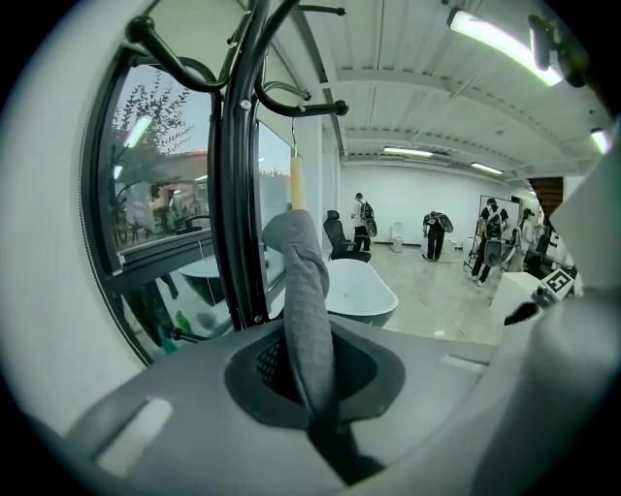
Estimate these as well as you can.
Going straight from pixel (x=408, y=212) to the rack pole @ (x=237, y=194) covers 4.8 metres.
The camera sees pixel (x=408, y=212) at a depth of 3.8 metres.
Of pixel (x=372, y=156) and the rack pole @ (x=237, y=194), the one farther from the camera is pixel (x=372, y=156).
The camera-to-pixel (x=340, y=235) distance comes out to 2.4 metres.
